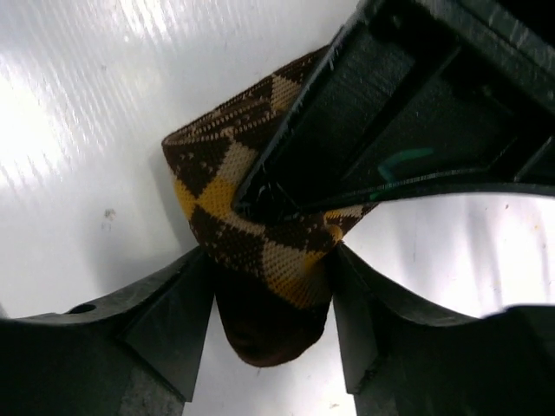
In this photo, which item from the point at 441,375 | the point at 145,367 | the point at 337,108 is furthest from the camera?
the point at 337,108

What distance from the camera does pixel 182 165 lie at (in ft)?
0.390

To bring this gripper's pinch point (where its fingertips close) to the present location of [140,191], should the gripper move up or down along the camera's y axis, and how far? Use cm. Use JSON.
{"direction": "up", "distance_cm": 2.4}

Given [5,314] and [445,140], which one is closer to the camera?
[445,140]

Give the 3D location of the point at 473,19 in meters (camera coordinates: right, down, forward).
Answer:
(0.042, -0.041, 0.074)

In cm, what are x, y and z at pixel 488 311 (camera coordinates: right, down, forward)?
(14.9, 7.7, 24.6)

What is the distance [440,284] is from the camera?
220 mm

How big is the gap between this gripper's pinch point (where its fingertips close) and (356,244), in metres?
0.058

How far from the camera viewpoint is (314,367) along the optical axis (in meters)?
0.185

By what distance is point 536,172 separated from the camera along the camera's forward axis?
0.096 metres

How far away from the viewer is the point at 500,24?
75 mm

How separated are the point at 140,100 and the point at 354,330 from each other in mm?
114

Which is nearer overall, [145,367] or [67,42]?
[145,367]

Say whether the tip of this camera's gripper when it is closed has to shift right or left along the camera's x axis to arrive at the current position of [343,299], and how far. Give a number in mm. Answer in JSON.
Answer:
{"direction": "right", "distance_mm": 25}

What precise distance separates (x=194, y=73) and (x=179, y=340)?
0.102 m

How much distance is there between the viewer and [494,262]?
0.792ft

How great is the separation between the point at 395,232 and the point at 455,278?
6.6cm

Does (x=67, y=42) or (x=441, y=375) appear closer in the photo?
(x=441, y=375)

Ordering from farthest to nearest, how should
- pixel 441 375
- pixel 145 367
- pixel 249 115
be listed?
pixel 249 115, pixel 145 367, pixel 441 375

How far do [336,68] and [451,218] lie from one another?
16.3cm

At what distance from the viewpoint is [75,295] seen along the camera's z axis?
0.431 ft

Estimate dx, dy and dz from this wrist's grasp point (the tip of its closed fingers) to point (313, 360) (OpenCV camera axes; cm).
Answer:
(2.1, 6.5, 3.5)

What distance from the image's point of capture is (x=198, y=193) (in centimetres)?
11.8

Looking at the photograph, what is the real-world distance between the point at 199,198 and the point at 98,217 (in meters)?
0.045

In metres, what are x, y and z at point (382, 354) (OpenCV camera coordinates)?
(0.020, 0.030, 0.069)

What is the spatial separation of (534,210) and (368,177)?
0.221 meters

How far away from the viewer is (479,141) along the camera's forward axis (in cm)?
9.7
